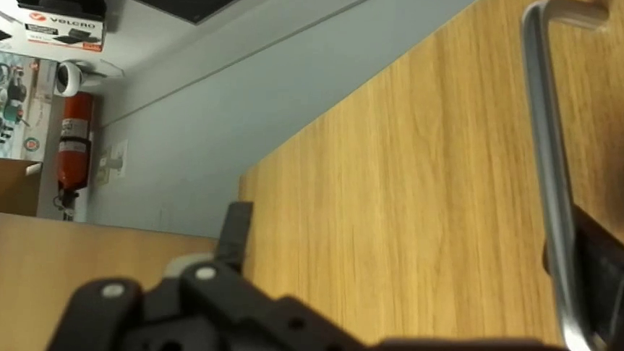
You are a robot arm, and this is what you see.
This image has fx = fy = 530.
From where the picture was taken, the handle at (553,174) is about fifteen centimetres away.
The surface at (249,300) is at a depth of ten centimetres.
The camera sees the surface at (113,344) at a depth of nine centimetres.
The surface at (461,145) sits twenty-four centimetres from the camera.
The vector from the surface at (249,300) to the handle at (553,174) has a length of ten centimetres.
The z-distance from the camera to the surface at (129,201) is one hundred thirty-seven centimetres.
Of the surface at (585,19) and the surface at (614,266), the one farther from the camera is the surface at (585,19).
